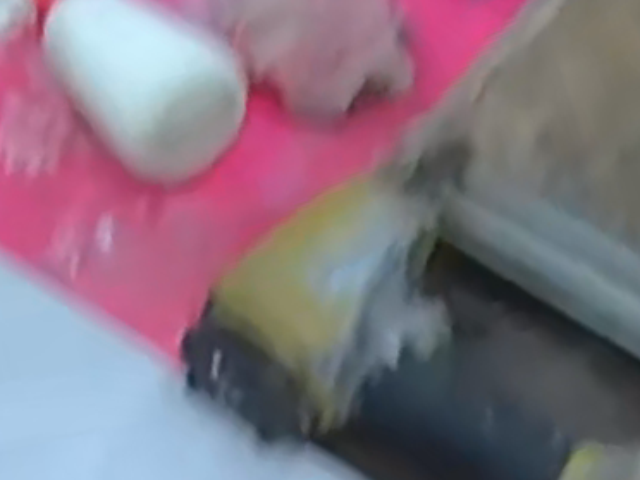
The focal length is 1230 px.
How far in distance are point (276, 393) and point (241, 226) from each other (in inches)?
5.17

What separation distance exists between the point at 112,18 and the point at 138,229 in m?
0.096

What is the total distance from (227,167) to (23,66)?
13.3 cm

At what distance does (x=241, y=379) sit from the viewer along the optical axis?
0.457 metres

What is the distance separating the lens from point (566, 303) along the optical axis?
1.643ft

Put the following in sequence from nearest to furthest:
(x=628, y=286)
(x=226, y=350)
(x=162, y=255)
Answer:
(x=226, y=350) < (x=628, y=286) < (x=162, y=255)

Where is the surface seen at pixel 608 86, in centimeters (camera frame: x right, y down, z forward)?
(14.0, -7.4, 60.7)

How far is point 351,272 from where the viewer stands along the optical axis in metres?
0.464

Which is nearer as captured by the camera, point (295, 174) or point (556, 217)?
point (556, 217)

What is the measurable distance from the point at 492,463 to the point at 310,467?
69mm

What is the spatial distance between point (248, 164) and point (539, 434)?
7.53 inches

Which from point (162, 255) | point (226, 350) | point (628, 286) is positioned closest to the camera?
point (226, 350)

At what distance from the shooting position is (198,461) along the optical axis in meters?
0.469

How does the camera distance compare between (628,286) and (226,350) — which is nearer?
(226,350)

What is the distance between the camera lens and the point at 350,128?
1.897ft

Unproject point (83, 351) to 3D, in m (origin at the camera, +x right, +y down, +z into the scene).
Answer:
(-0.095, 0.045, 0.490)

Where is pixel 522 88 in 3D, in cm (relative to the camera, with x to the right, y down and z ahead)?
(9.8, -7.4, 60.7)

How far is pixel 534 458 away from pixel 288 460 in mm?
93

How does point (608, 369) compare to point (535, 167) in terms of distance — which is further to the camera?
point (535, 167)

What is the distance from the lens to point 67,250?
1.806 ft

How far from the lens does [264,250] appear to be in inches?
18.40

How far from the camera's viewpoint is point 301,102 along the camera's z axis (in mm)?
575

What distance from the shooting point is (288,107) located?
57.5 centimetres
